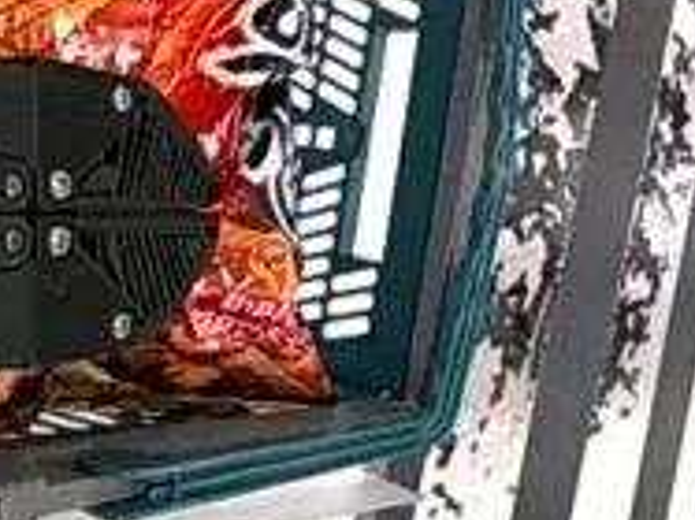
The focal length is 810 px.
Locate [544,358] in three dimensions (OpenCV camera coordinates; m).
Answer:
(0.511, 0.255, 2.049)

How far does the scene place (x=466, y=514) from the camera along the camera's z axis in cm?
192.0

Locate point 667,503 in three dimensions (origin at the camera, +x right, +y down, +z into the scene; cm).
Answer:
(113.8, 87.1, 278.1)

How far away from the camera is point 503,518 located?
6.716 feet

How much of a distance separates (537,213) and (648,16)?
722 mm

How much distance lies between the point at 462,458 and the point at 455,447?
0.167 feet

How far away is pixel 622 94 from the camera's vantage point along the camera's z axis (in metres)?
2.095

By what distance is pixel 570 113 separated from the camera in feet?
6.364

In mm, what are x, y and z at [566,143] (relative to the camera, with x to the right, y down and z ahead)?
(550, -293, 1953)

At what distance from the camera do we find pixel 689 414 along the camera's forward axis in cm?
279.7

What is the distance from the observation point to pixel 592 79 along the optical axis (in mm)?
1986

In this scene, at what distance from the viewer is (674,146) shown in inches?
93.52

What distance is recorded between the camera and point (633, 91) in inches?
84.05

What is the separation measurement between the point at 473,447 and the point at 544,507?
0.437 m

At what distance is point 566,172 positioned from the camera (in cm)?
197.7
